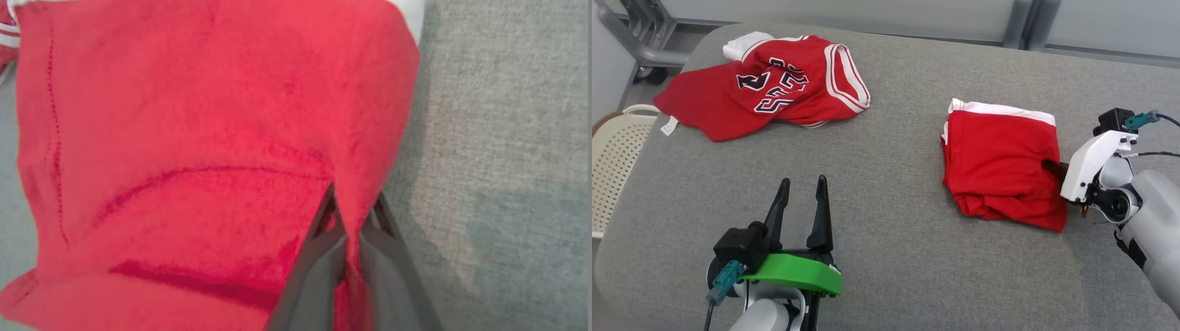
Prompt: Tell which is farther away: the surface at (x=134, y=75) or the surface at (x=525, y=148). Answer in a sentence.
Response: I'd go with the surface at (x=134, y=75).

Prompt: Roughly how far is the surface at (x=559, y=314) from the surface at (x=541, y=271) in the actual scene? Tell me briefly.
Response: Around 0.012 metres.

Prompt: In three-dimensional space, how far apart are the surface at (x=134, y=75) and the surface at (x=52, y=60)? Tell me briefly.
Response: 0.063 metres or so.

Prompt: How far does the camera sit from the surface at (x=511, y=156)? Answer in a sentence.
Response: The camera is 0.088 metres from the surface at (x=511, y=156).

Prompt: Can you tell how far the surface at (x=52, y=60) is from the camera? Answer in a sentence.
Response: I'd estimate 0.190 metres.

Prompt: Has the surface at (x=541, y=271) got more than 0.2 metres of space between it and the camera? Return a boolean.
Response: false

